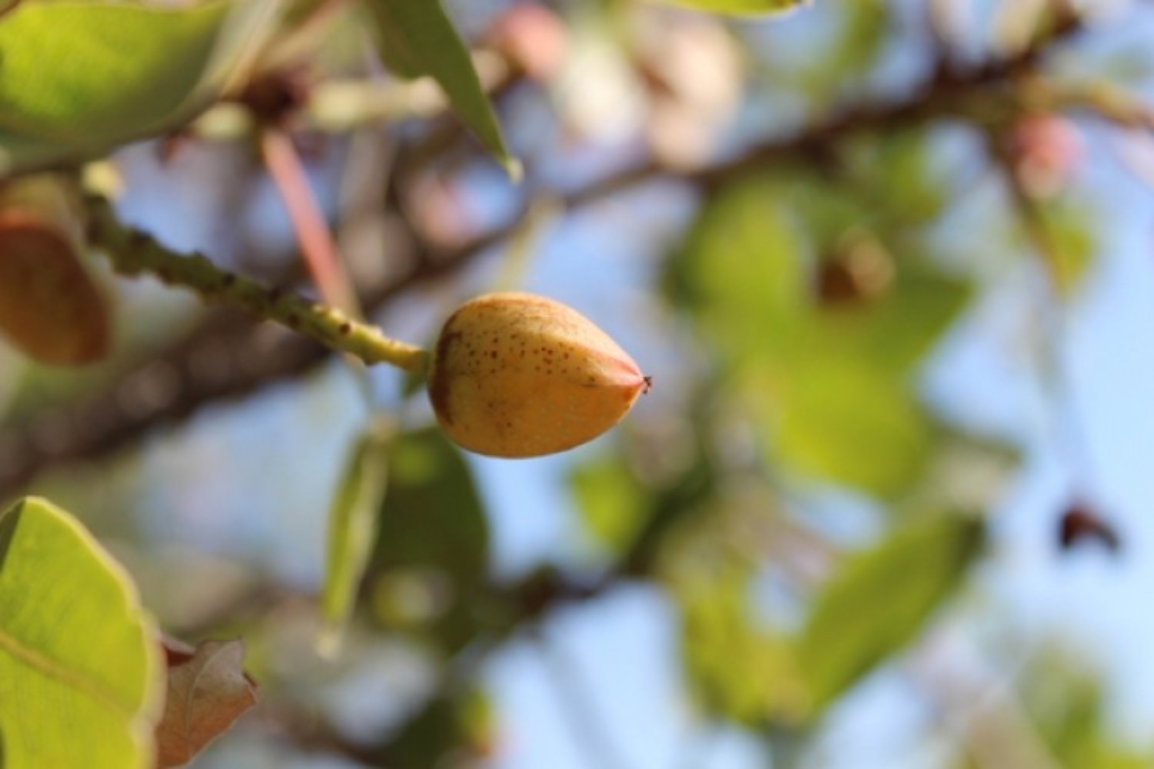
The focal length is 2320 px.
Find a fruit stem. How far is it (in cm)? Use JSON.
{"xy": [242, 291], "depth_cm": 22.8}
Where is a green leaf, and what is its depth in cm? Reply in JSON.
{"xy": [354, 526], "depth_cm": 26.8}
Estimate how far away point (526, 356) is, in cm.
22.0
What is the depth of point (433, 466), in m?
0.365
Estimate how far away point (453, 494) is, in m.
0.372
